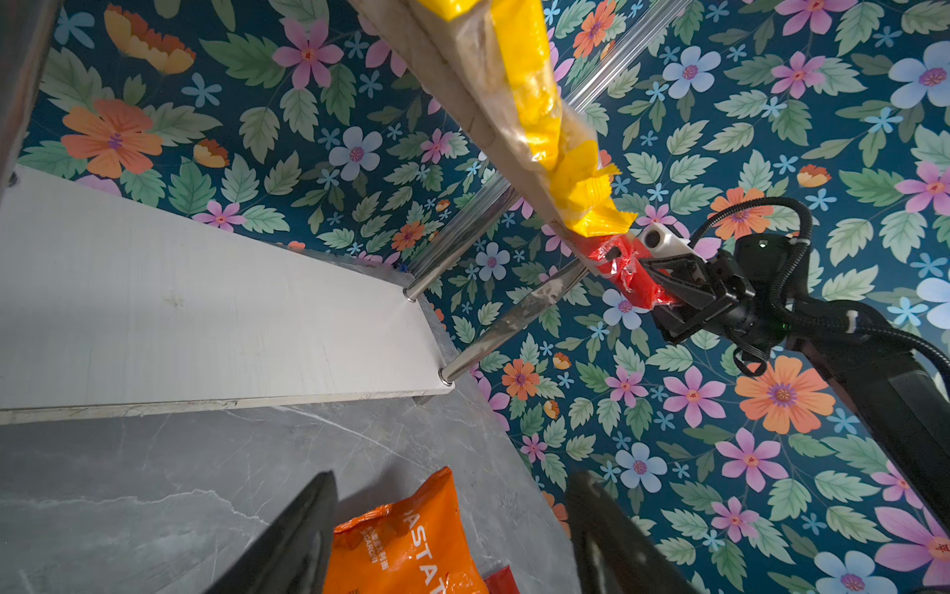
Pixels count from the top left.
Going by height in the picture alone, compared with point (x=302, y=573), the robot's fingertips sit higher.
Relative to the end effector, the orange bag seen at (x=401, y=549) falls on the left.
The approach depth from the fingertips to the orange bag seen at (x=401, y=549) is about 11.8 centimeters.
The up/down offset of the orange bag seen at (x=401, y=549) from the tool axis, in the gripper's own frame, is 25.2 centimeters down.
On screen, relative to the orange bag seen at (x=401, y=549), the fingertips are higher.
